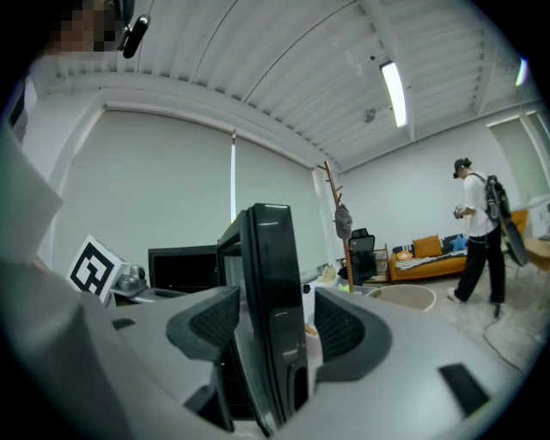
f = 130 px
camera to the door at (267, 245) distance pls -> Roughly 0.10 metres.
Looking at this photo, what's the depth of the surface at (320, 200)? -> Roughly 2.49 metres.
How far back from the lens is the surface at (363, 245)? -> Roughly 2.03 metres.
